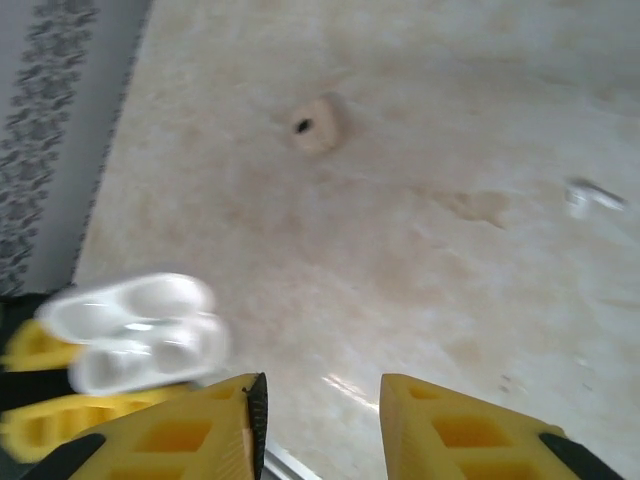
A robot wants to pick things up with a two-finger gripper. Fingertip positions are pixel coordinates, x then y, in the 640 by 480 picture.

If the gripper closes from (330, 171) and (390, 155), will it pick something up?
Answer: No

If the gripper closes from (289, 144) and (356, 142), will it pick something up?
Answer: Yes

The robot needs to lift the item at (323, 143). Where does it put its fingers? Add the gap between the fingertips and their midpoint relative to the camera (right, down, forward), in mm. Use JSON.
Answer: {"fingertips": [[293, 143], [349, 118]], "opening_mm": 63, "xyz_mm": [0, -110, 382]}

